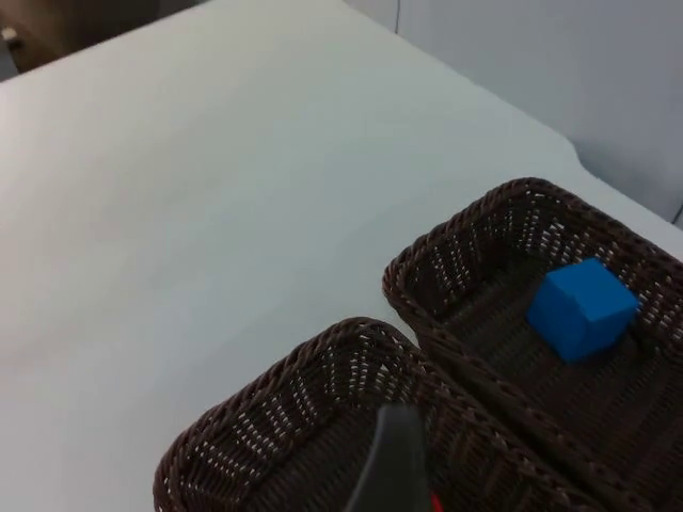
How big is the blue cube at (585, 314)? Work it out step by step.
Real span ≈ 7.6 cm
Opposite edges: (546, 275), (614, 343)
Span in the image = sqrt((614 - 546)^2 + (343 - 275)^2) = 96 px
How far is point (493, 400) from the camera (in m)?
0.418
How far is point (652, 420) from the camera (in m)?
0.464
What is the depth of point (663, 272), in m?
0.489
